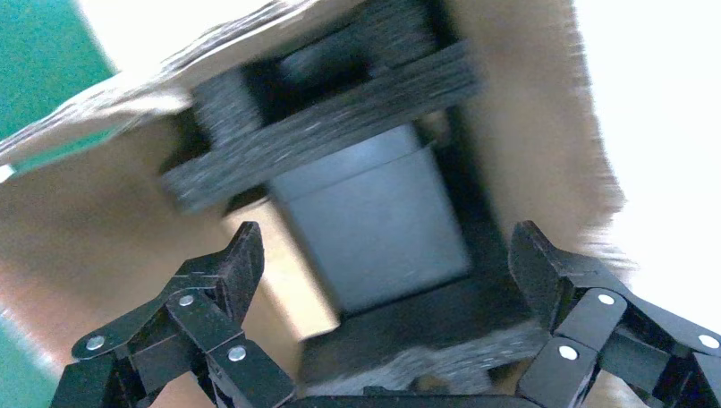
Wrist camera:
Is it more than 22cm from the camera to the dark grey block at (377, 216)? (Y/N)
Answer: Y
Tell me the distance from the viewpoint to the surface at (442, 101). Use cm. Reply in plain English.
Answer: From the lens, the surface at (442, 101) is about 24.5cm away.
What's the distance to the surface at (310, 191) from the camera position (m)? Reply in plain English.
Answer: Looking through the camera, the surface at (310, 191) is about 0.393m away.
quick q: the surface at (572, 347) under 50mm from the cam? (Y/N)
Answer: N
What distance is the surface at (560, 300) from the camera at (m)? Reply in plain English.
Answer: The surface at (560, 300) appears at a camera distance of 0.118m.
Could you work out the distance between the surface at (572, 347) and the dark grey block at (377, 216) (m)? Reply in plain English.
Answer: The distance of the surface at (572, 347) from the dark grey block at (377, 216) is about 0.324m.
